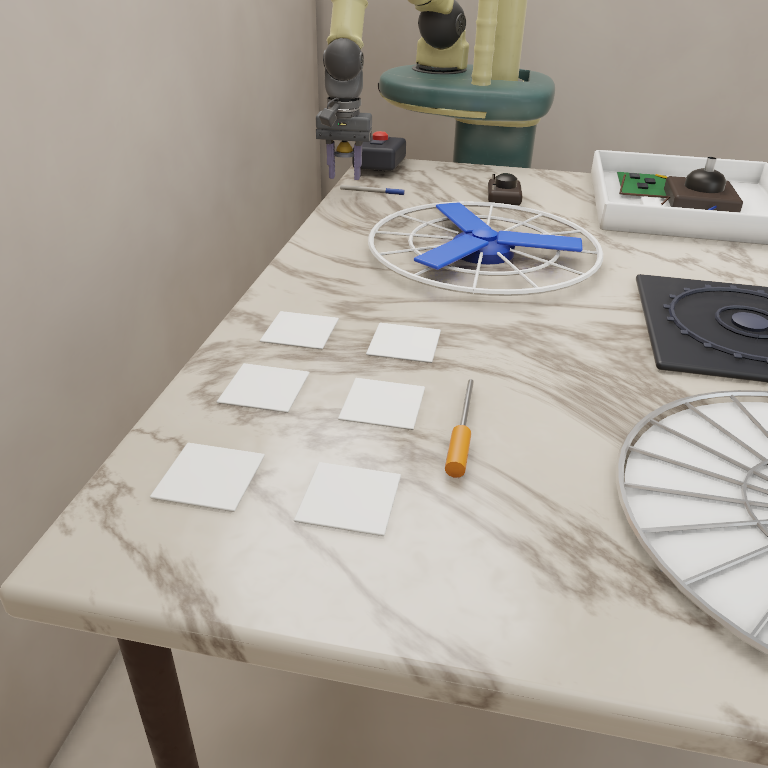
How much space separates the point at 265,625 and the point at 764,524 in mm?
480

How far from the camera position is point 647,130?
2139mm

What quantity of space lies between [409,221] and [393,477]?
757 millimetres

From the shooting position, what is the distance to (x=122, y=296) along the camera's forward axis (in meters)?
1.26

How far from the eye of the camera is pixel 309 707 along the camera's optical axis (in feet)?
4.35

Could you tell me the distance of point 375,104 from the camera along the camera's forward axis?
2257 mm

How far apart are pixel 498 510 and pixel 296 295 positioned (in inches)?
20.92

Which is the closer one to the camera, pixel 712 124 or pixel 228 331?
pixel 228 331

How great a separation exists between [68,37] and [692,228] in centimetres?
109.9

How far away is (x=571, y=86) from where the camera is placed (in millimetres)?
2115

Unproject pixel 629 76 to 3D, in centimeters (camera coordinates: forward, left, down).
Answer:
(207.0, -72.7, -91.1)

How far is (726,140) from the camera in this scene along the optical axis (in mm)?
2111

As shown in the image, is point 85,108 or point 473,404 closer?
point 473,404

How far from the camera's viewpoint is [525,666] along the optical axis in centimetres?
55.1

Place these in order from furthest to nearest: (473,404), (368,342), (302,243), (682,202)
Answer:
(682,202)
(302,243)
(368,342)
(473,404)

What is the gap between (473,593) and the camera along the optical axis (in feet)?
2.00

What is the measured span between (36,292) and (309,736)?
901mm

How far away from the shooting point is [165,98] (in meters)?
1.32

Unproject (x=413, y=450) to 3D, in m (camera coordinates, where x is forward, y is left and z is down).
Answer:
(0.773, -0.033, 0.074)

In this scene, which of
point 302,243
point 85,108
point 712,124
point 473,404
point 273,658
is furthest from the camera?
point 712,124

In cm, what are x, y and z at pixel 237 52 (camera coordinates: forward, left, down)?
(161.8, 33.9, -76.8)

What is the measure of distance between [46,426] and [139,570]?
1.881ft
